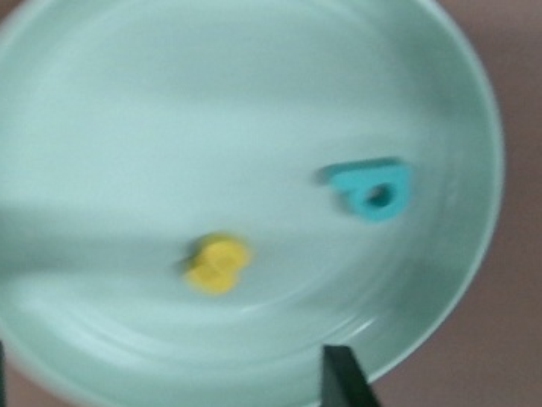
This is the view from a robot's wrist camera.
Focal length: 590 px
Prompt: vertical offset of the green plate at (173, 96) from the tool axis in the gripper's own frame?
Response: 2.8 in up

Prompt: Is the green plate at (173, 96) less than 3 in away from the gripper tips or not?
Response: Nope

